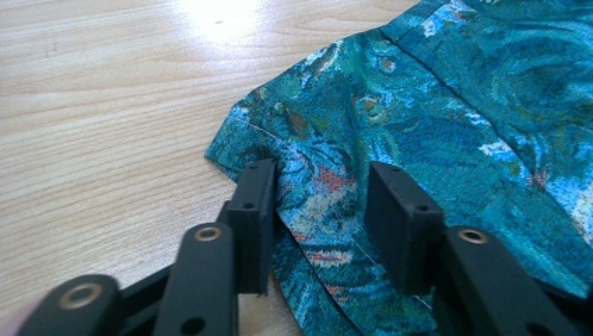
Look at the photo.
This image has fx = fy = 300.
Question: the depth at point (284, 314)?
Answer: 8.4 cm

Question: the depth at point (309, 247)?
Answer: 8.8 cm

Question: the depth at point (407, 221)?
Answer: 7.1 cm

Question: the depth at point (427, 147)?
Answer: 11.3 cm

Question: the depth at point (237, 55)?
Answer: 15.2 cm

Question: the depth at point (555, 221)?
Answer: 9.5 cm

